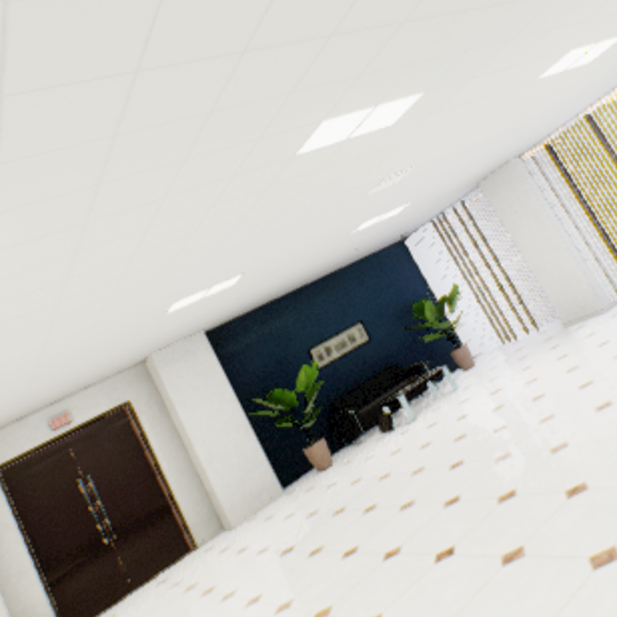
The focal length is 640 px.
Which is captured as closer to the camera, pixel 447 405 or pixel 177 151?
pixel 177 151

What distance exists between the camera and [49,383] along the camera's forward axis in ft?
27.8

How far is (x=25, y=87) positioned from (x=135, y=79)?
44 cm

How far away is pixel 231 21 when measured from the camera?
2.41 m

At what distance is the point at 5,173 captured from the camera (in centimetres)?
274

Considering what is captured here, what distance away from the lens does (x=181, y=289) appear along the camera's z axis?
23.0 feet

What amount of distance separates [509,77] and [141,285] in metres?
3.79

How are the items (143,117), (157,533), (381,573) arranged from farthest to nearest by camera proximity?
(157,533), (381,573), (143,117)

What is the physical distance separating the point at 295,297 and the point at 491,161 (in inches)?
188

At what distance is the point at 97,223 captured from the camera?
3.85 metres

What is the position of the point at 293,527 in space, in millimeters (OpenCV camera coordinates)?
(-158, 2628, 8440)

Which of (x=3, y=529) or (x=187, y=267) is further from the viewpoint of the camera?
(x=3, y=529)

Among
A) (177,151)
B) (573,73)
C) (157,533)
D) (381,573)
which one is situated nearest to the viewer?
(177,151)

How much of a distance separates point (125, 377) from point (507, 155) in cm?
723

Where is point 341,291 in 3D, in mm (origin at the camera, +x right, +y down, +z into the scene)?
(698, -425, 13147)

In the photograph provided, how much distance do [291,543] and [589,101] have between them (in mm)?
7284

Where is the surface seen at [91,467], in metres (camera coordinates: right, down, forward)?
(-3.30, 2.34, 10.51)

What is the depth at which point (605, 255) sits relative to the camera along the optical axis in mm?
10954

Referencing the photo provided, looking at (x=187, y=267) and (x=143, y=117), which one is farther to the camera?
(x=187, y=267)

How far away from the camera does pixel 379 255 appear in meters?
13.8

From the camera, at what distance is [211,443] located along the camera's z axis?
1085 centimetres

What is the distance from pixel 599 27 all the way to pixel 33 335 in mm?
5619

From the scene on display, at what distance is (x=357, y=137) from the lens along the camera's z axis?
4.81 meters
